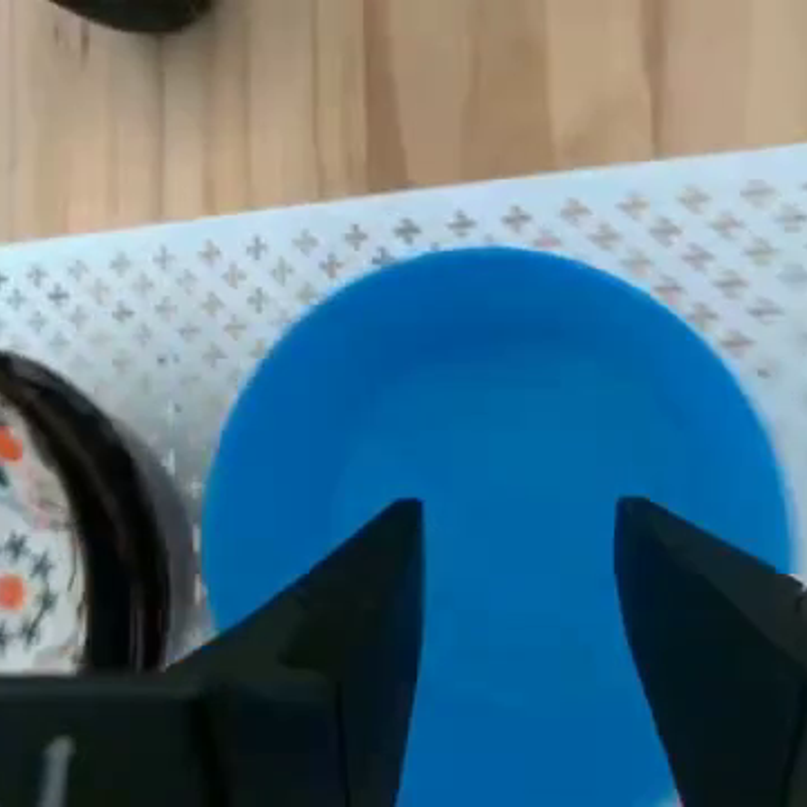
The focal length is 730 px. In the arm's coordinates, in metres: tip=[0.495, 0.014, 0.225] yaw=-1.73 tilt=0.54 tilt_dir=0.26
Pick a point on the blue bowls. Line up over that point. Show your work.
Blue bowls: at (498, 485)
Spot straight below the gripper: (568, 527)
Offset right in the picture: about -0.017 m
Offset up in the picture: about 0.010 m
Picture right, in the arm's axes = (cos(yaw), sin(yaw)) = (cos(-1.73), sin(-1.73)) = (-0.159, -0.987)
Picture up, in the arm's axes = (-sin(yaw), cos(yaw)) = (0.987, -0.159)
Move = offset right * picture right + offset up * picture up = -0.017 * (-0.159, -0.987) + 0.010 * (0.987, -0.159) = (0.013, 0.015) m
Target = tip + move = (0.495, 0.014) + (0.013, 0.015) = (0.508, 0.029) m
Length of the move = sqrt(0.013^2 + 0.015^2) = 0.01985 m
Lined up already (within 0.02 m)? 0.01985 < 0.02, so yes
